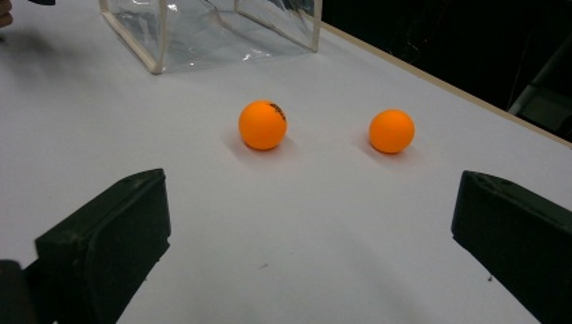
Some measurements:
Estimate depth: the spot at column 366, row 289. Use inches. 6.6 inches
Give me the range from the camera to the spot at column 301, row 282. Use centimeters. 16.5 centimeters
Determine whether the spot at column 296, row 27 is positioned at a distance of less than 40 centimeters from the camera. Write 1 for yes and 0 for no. 0
